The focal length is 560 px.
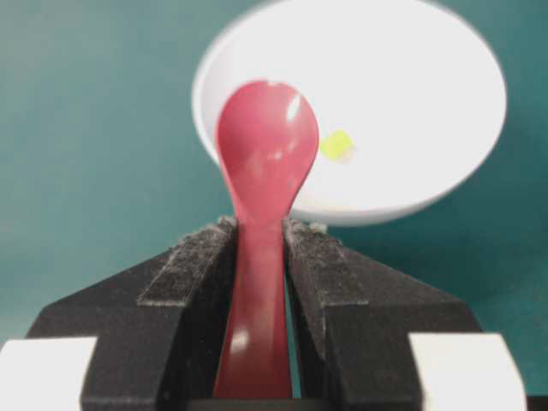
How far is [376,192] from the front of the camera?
302 mm

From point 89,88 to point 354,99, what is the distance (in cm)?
18.4

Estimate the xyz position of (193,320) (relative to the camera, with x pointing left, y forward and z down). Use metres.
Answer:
(0.013, 0.097, 0.019)

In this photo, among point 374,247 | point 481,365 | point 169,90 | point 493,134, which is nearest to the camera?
point 481,365

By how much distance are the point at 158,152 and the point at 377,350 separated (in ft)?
0.96

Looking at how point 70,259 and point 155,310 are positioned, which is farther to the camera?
point 70,259

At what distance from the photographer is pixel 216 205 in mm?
327

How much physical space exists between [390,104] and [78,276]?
206 mm

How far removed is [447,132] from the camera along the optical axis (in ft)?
0.98

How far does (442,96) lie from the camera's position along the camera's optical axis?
0.31m

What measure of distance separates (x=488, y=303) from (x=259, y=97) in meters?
0.17

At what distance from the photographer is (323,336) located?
91mm

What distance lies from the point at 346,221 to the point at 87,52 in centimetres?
25.9

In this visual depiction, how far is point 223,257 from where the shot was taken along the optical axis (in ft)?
0.42

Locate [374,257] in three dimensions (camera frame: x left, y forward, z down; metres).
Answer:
(-0.057, 0.303, 0.024)

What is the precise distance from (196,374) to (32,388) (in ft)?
0.11

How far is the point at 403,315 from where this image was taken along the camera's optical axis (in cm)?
8.2

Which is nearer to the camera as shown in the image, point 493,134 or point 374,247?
point 493,134

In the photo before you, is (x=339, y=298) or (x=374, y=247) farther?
(x=374, y=247)

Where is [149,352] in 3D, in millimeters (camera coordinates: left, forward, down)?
(17, 78, 19)

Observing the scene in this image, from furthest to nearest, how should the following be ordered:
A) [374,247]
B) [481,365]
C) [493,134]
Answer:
[374,247], [493,134], [481,365]

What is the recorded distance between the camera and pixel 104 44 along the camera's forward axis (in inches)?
16.25

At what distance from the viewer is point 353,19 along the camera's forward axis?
33.3 cm
